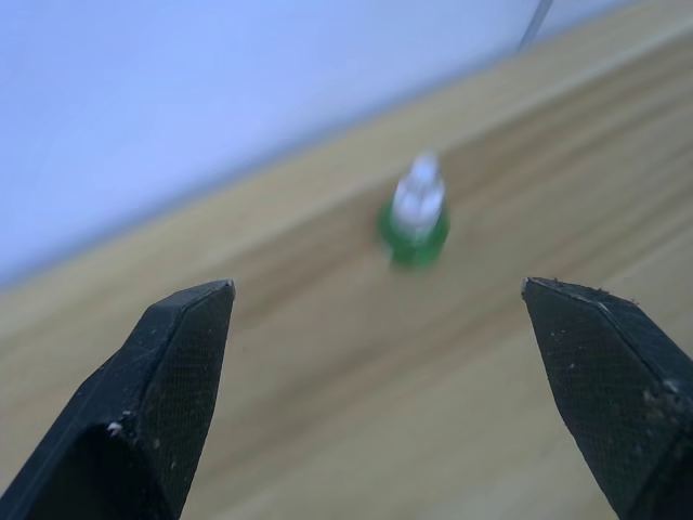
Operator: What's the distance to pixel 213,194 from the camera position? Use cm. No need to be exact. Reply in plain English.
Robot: The distance between the lens and pixel 213,194 is 30 centimetres.
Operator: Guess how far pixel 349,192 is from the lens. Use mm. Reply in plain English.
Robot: The estimated depth of pixel 349,192 from the camera is 306 millimetres.
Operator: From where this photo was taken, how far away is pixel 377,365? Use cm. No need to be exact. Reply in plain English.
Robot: Along the camera's viewing axis, pixel 377,365 is 25 centimetres out.
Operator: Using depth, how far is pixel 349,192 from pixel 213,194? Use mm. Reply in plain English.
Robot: Between pixel 349,192 and pixel 213,194, the distance is 95 millimetres.
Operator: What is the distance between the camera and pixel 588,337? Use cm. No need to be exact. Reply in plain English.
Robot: Along the camera's viewing axis, pixel 588,337 is 8 centimetres out.
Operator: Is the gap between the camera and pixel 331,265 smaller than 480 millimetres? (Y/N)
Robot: Y
